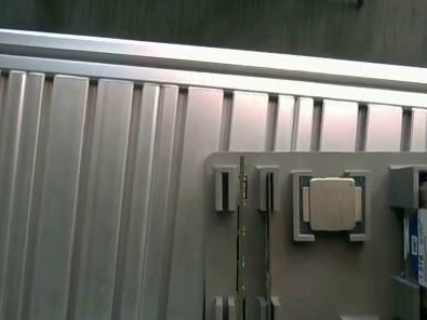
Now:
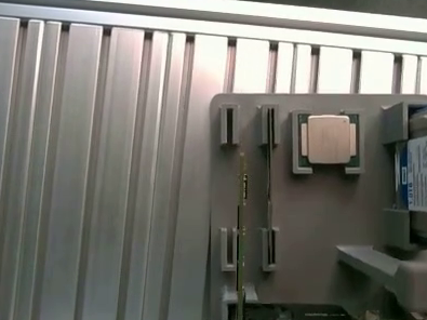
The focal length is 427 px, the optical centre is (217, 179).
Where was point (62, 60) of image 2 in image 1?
[46, 114]
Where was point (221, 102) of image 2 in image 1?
[216, 163]
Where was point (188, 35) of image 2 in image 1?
[181, 87]
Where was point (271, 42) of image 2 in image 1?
[271, 94]
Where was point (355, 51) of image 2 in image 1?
[360, 104]
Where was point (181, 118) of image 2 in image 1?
[173, 177]
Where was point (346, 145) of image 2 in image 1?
[351, 210]
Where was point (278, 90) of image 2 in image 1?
[277, 147]
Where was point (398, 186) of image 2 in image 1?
[407, 255]
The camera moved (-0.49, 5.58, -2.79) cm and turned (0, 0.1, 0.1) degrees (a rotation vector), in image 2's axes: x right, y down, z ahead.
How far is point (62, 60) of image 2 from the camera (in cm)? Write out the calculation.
In image 1: (46, 114)
Lens distortion: small
Corrected for the turn = (46, 114) rotated by (0, -0.1, -0.1) degrees = (45, 114)
Parallax in y = 114 - 60 = 54 px
Pixels from centre = 114 - 179 = -65 px
Depth = (focal length * move down - pixels from centre * move ahead) / parallax = (427 * 5.58 - (-65) * (-2.79)) / 54 = (2382.66 - 181.35) / 54 = 2201.31 / 54 = 40.8 cm
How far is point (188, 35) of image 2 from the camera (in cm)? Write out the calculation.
In image 1: (181, 87)
Lens distortion: small
Corrected for the turn = (181, 87) rotated by (0, -0.1, -0.1) degrees = (180, 87)
Parallax in y = 87 - 35 = 52 px
Pixels from centre = 87 - 179 = -92 px
Depth = (focal length * move down - pixels from centre * move ahead) / parallax = (427 * 5.58 - (-92) * (-2.79)) / 52 = (2382.66 - 256.68) / 52 = 2125.98 / 52 = 40.9 cm
